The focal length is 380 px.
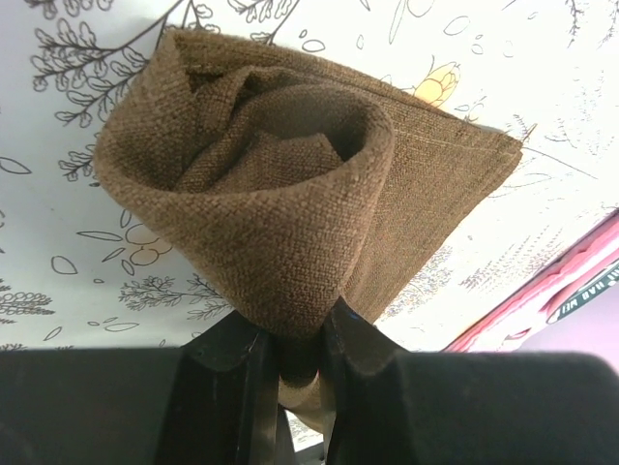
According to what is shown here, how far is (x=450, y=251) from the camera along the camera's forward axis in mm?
232

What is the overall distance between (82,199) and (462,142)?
0.449 feet

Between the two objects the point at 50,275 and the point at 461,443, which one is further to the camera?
the point at 50,275

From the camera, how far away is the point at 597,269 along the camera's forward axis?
41.1 centimetres

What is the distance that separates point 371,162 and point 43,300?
102 mm

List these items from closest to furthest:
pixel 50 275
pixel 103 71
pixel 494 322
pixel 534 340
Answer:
1. pixel 103 71
2. pixel 50 275
3. pixel 494 322
4. pixel 534 340

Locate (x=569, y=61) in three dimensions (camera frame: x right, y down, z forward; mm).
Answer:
(107, -70, 150)

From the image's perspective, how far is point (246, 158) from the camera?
0.103 metres

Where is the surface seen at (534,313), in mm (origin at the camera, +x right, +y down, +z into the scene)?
(308, 102, 498)

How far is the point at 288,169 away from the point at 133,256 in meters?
0.055

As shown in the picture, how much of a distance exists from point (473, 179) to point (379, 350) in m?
0.132

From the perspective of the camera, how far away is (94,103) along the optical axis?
0.080 meters

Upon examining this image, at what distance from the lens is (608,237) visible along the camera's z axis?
14.21 inches

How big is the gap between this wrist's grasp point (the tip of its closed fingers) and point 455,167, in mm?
84

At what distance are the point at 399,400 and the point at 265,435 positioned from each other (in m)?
0.058

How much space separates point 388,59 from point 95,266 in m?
0.105

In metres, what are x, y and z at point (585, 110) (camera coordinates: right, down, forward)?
(0.142, -0.062, 0.187)

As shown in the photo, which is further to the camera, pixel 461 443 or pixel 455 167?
pixel 455 167

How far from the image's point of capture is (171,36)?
77 mm

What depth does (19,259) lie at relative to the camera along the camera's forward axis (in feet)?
0.320

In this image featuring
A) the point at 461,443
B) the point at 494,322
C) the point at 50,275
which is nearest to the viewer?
the point at 461,443

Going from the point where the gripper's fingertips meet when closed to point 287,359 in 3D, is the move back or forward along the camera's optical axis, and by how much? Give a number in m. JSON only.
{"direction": "back", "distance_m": 0.040}

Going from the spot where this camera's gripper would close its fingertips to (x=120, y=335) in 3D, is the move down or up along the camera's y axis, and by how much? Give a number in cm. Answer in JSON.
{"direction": "down", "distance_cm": 1.9}

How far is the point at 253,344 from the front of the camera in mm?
79

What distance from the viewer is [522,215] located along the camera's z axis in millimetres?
248

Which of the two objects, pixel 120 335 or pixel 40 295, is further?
pixel 120 335

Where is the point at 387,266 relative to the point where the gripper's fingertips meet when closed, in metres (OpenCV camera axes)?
(0.047, -0.002, 0.053)
